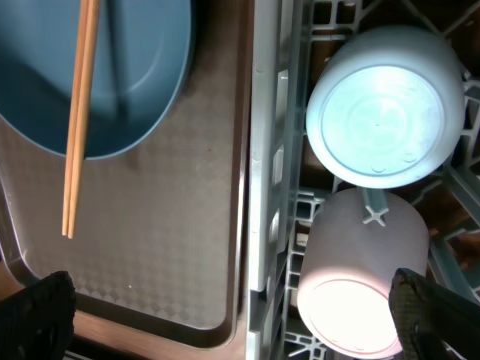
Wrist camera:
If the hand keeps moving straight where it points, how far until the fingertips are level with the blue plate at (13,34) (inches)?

8.8 in

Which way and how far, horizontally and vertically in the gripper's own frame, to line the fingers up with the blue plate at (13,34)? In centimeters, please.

18.0 cm to the left, 6.9 cm up

